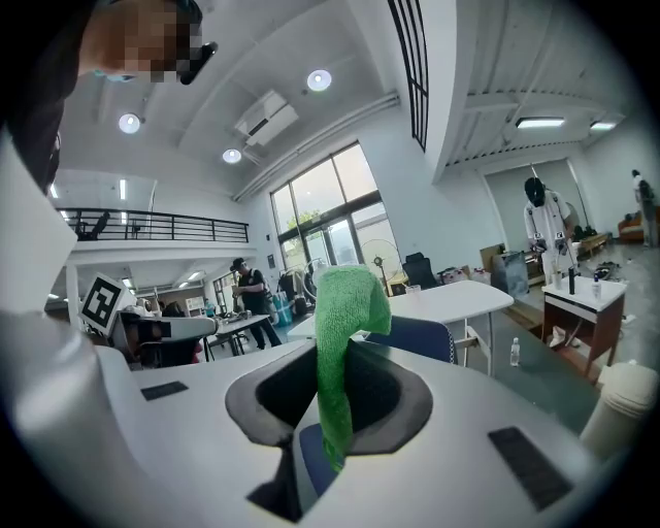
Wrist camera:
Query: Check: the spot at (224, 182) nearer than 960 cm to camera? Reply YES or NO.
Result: YES
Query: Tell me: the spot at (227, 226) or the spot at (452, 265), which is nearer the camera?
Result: spot at (452, 265)
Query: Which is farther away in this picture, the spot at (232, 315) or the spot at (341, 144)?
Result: spot at (341, 144)
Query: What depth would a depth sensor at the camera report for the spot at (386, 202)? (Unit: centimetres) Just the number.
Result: 337
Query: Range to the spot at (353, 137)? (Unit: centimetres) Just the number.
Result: 357
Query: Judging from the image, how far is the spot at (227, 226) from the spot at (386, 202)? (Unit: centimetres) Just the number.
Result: 503
